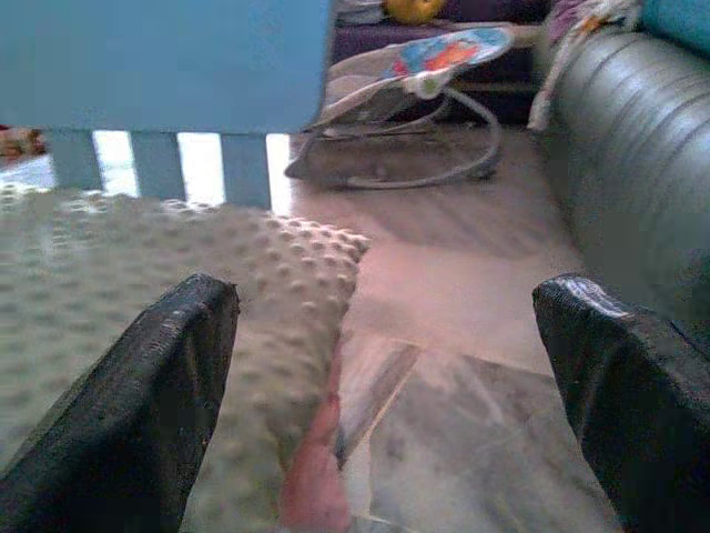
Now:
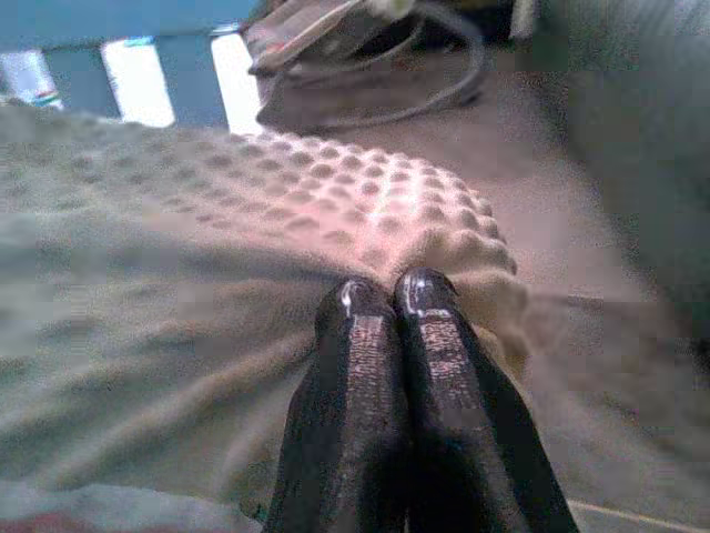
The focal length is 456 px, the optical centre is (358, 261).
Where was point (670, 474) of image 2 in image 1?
out of view
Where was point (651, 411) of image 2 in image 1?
hidden
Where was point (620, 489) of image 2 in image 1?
out of view
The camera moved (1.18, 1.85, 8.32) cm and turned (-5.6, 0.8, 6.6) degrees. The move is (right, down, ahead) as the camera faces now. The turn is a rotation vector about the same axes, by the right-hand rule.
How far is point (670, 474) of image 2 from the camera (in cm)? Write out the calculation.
Match in image 1: out of view, so can't triangulate
Estimated depth ≈ 48.8 cm
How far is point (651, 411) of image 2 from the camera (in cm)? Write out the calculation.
Match in image 1: hidden, so can't triangulate
Estimated depth ≈ 53.7 cm
